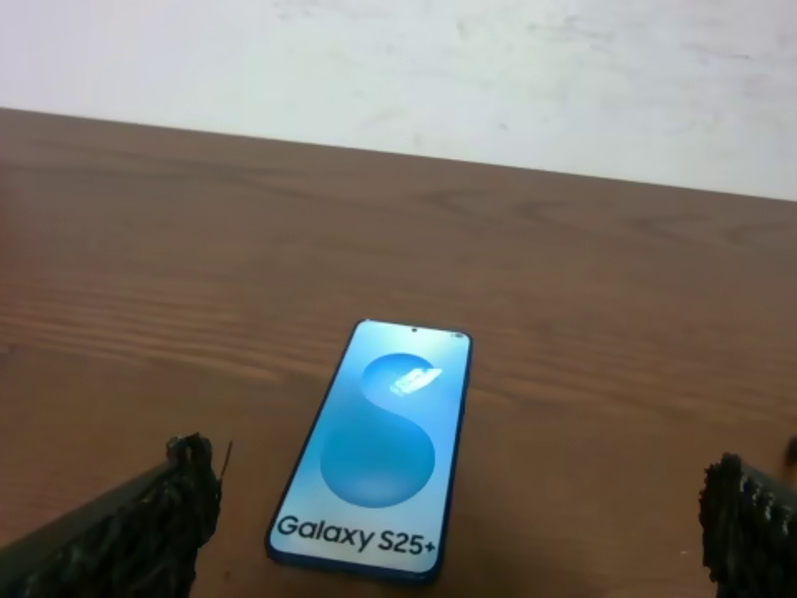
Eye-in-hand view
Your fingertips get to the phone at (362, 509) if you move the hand 1.7in left, 4.5in down and 4.0in forward.
